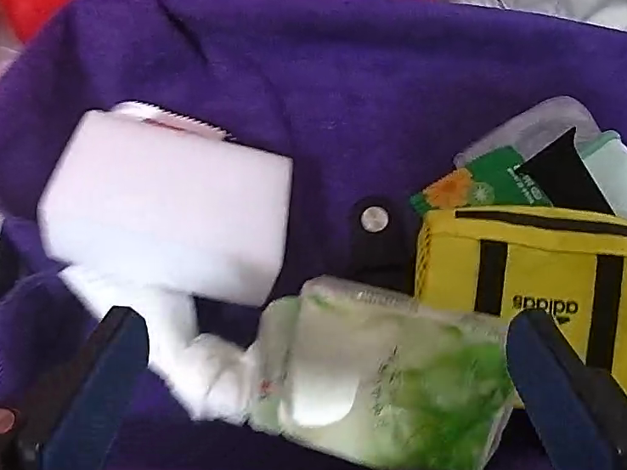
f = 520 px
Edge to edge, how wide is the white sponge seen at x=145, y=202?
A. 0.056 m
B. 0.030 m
A.

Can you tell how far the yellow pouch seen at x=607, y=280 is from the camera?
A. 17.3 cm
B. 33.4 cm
A.

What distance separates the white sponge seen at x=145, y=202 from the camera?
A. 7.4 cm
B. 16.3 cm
B.

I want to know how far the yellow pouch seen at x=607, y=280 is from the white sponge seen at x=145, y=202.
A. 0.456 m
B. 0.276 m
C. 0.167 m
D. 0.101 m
C.

